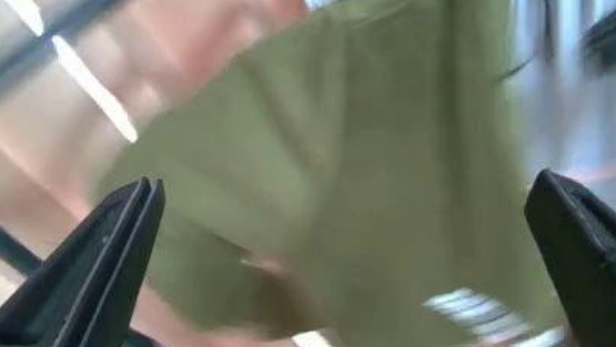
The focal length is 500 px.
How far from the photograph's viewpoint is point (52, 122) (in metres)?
0.498

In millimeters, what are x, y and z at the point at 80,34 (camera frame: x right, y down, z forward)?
(-219, -133, 492)

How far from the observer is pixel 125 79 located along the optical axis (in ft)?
1.792

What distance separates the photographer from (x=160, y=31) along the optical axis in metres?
0.546

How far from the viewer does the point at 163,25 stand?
0.545 metres

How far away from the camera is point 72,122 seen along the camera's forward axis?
507 mm

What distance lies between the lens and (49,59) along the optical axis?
1.557 feet

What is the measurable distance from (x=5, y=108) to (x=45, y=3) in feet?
0.338

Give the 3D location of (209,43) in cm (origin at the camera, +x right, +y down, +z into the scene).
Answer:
(-11.1, -14.5, 57.8)

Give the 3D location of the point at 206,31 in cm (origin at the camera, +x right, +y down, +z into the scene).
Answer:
(-11.2, -15.6, 56.6)

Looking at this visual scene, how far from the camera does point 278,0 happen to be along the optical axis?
0.594 meters

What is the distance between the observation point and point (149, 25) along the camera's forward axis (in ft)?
1.768

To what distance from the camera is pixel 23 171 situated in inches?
20.18
